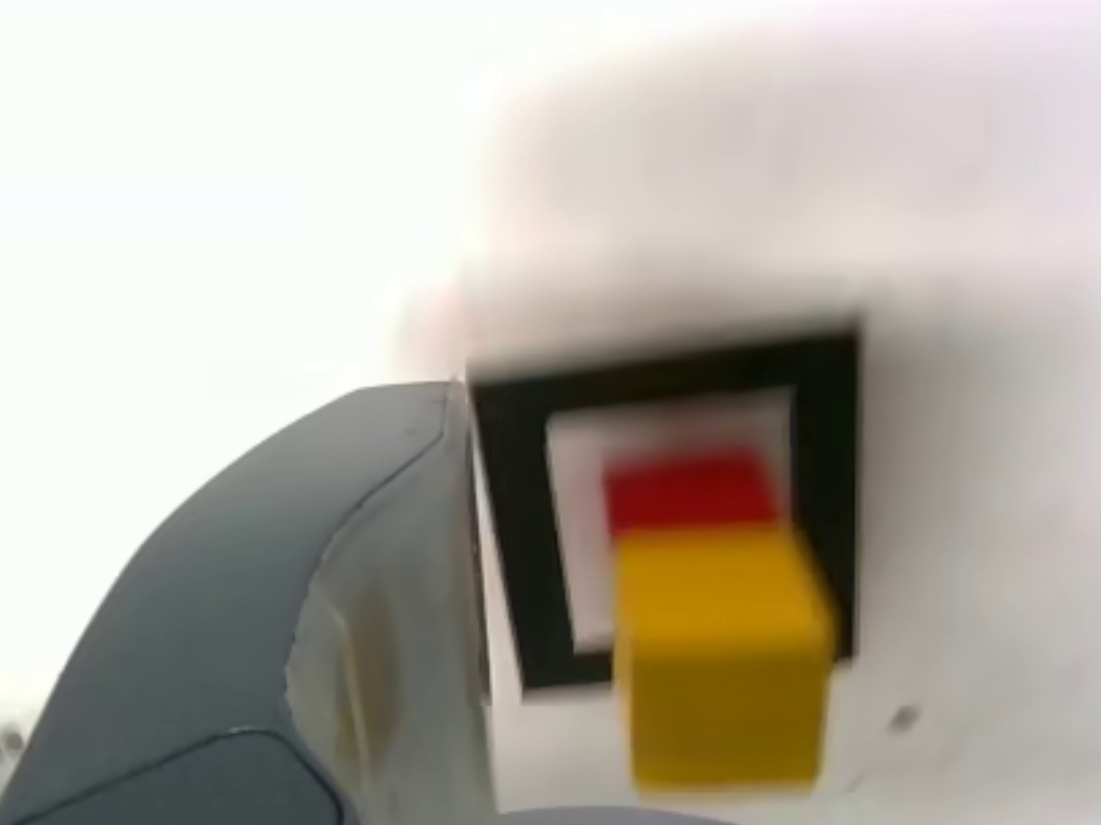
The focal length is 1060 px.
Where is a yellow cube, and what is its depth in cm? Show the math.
Location: (726, 631)
Edge pixels: (724, 528), (724, 785)
Span in the image = 785 − 528 = 257 px
Actual span ≈ 5.7 cm
Depth = focal length × actual span ÷ span in the image = 1060 × 5.7 ÷ 257 = 23.5 cm
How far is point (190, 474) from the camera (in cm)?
28.3
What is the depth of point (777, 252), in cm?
24.6
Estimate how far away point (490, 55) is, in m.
0.228
